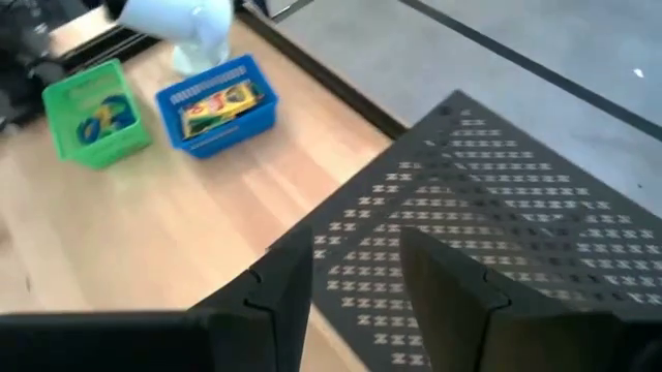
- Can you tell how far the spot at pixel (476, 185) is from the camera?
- approximately 27.0 centimetres
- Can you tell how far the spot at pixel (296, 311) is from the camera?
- approximately 7.7 centimetres
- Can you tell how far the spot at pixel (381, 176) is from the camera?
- approximately 28.1 centimetres
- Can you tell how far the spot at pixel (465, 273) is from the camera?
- approximately 7.3 centimetres
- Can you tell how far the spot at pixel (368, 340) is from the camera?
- approximately 22.4 centimetres
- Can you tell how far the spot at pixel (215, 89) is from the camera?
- approximately 51.5 centimetres
